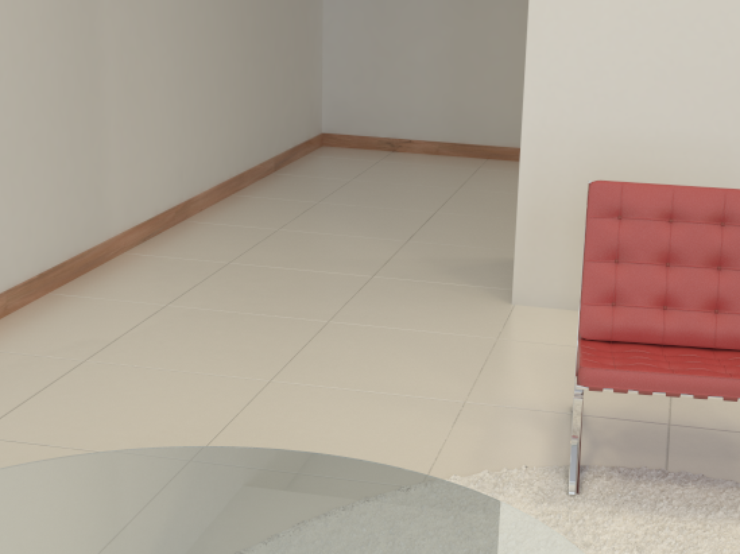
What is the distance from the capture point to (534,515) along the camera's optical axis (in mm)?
3278

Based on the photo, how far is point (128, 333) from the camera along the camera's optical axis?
15.5 ft

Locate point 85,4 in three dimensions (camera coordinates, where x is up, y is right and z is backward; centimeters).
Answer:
(118, -122, -532)

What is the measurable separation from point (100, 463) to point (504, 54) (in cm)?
618

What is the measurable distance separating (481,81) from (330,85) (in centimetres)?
111

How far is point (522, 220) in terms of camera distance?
200 inches

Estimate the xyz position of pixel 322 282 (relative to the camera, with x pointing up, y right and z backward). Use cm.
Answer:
(-3, -21, -545)

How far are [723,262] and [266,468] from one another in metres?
1.75

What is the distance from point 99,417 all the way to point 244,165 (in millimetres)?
3604

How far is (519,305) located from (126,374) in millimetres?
1751

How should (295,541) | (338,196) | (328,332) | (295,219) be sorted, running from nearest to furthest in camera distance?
(295,541), (328,332), (295,219), (338,196)

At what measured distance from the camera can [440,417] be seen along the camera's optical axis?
396cm

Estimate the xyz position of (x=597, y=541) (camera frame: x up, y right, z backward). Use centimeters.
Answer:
(-71, 61, -313)

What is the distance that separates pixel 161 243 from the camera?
238 inches

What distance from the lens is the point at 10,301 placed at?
194 inches

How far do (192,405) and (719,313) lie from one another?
69.0 inches

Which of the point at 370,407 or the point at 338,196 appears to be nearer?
the point at 370,407

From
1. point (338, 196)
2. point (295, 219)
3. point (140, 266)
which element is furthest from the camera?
point (338, 196)

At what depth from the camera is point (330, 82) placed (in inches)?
343

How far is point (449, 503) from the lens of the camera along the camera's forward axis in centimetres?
248

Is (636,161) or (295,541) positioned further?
(636,161)

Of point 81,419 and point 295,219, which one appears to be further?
point 295,219

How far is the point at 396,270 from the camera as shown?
18.6ft
